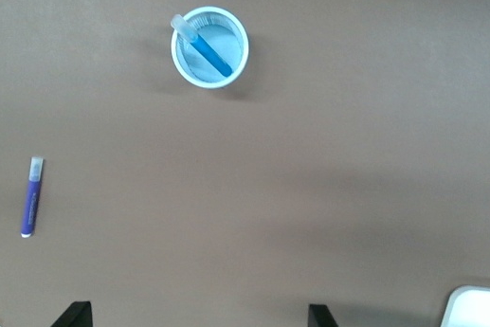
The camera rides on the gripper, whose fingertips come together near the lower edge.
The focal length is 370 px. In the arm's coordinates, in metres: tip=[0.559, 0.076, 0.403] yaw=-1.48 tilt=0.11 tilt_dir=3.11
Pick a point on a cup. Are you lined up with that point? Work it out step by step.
Cup: at (222, 30)
Going straight down, the gripper lands at: (221, 159)
Gap right in the picture ≈ 0.004 m
Gap up in the picture ≈ 0.181 m
Picture right, in the arm's axes = (cos(yaw), sin(yaw)) = (cos(-1.48), sin(-1.48)) = (0.091, -0.996)
Picture up, in the arm's axes = (-sin(yaw), cos(yaw)) = (0.996, 0.091)
Move = gap right × picture right + gap up × picture up = 0.004 × (0.091, -0.996) + 0.181 × (0.996, 0.091) = (0.181, 0.012) m
Target = tip + move = (0.559, 0.076) + (0.181, 0.012) = (0.740, 0.088) m
Length of the move = √(0.181² + 0.012²) = 0.181 m
Lined up (within 0.02 m)? 0.181 ≥ 0.02, so no
